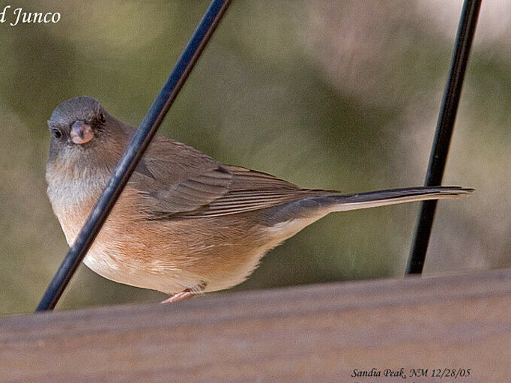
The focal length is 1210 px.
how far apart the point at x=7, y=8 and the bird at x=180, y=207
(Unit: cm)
That's roughly 9.3 centimetres.
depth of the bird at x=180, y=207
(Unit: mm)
Its depth is about 386 millimetres.
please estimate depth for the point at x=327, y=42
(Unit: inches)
Close to 16.9 inches.
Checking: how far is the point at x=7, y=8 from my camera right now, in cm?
Depth: 41.1 centimetres.
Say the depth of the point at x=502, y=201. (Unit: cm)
That's 43.9 centimetres.
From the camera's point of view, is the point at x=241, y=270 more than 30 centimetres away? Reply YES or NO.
YES
